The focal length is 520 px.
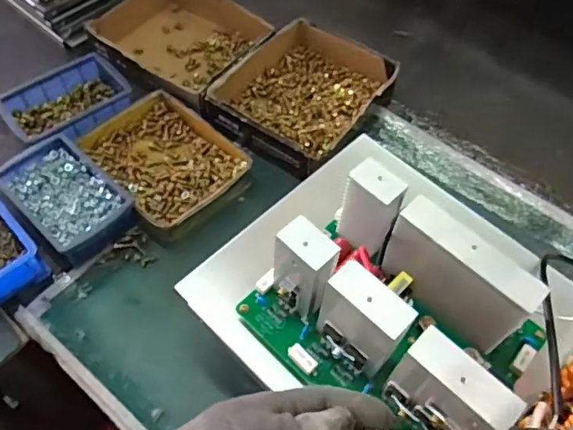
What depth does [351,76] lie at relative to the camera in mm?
737

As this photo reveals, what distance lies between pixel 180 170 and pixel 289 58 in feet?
0.810

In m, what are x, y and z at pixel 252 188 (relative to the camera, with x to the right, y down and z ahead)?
(-0.041, -0.032, 0.643)

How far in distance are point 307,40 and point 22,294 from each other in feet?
1.654

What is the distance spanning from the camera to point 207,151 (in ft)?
2.143

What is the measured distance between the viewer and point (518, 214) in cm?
63.1

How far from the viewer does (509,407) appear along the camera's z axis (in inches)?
11.83

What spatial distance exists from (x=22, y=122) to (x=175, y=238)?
262 mm

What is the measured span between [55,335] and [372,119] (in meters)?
0.468

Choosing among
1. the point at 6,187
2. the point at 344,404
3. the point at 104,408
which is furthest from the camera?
the point at 6,187

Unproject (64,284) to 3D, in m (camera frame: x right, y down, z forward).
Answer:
(-0.241, 0.076, 0.569)

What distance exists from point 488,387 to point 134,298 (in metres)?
0.371

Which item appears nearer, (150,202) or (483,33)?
(150,202)

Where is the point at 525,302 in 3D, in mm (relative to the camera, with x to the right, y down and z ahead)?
(153, 56, 336)

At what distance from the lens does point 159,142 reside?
670 millimetres

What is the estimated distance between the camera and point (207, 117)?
0.673m

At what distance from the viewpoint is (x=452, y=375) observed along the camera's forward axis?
30.8cm

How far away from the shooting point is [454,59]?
0.784 metres

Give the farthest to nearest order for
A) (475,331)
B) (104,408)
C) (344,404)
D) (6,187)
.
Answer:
(6,187)
(104,408)
(475,331)
(344,404)

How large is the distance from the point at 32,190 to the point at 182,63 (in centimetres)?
28.6

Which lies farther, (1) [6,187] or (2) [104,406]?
(1) [6,187]

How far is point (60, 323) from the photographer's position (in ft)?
1.792

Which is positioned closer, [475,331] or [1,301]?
[475,331]
